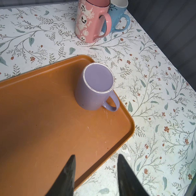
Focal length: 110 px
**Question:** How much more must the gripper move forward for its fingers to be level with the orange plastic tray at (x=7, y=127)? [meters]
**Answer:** 0.121 m.

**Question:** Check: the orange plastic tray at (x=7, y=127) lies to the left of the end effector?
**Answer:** Yes.

